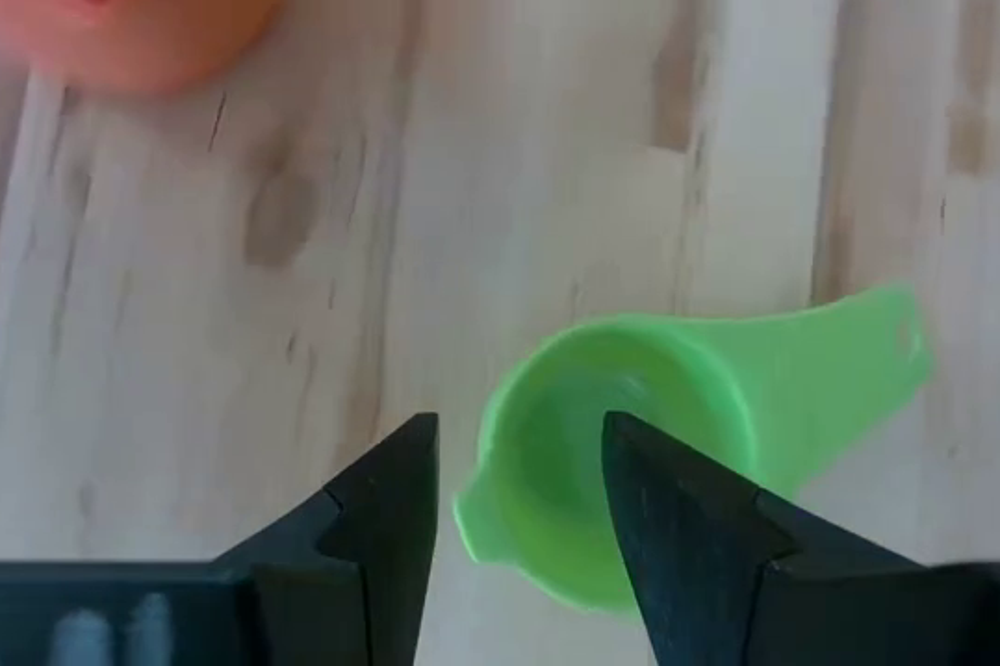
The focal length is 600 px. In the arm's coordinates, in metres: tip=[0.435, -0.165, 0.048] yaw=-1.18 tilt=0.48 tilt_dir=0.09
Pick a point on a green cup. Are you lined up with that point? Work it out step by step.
Green cup: at (769, 388)
Where the gripper would land: (505, 436)
Error right in the picture ≈ 0.063 m
Error up in the picture ≈ 0.010 m
Picture right, in the arm's axes = (cos(yaw), sin(yaw)) = (cos(-1.18), sin(-1.18)) = (0.381, -0.925)
Picture up, in the arm's axes = (-sin(yaw), cos(yaw)) = (0.925, 0.381)
Move = error right × picture right + error up × picture up = 0.063 × (0.381, -0.925) + 0.010 × (0.925, 0.381) = (0.033, -0.054) m
Target = tip + move = (0.435, -0.165) + (0.033, -0.054) = (0.468, -0.219) m
Length of the move = √(0.033² + (-0.054)²) = 0.063 m
Lined up (within 0.02 m)? 0.063 ≥ 0.02, so no
